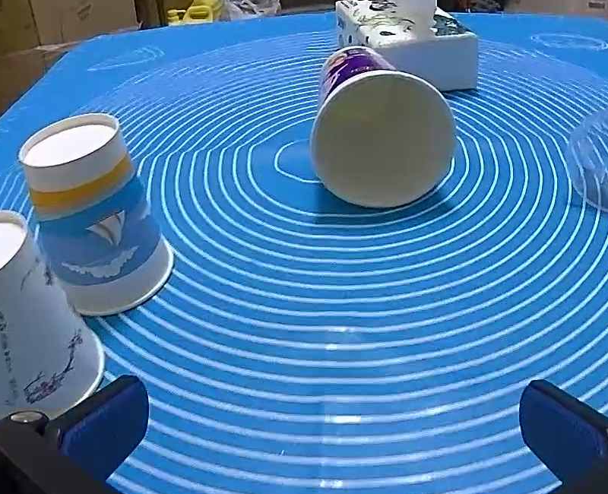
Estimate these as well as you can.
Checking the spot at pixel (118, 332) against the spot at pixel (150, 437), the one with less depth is the spot at pixel (150, 437).
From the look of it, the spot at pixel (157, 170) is 38 centimetres from the camera.
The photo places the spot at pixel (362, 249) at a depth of 30 centimetres.
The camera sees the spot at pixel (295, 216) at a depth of 33 centimetres.
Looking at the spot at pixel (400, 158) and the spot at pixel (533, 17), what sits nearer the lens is the spot at pixel (400, 158).
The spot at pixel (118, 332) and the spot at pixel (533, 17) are 58 centimetres apart.
